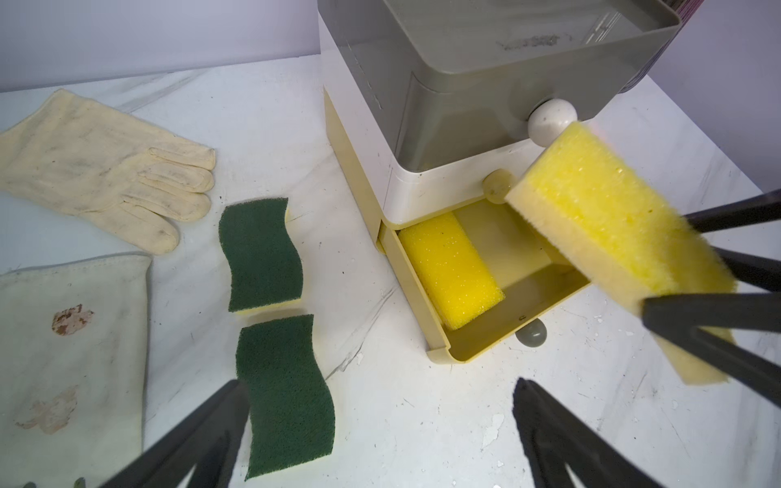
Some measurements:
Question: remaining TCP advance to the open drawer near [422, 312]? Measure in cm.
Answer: 14.8 centimetres

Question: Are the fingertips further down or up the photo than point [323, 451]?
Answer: Up

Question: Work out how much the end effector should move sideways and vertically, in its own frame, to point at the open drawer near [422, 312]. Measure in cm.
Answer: Right by 3.8 centimetres; down by 9.4 centimetres

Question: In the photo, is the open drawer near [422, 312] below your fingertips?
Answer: No

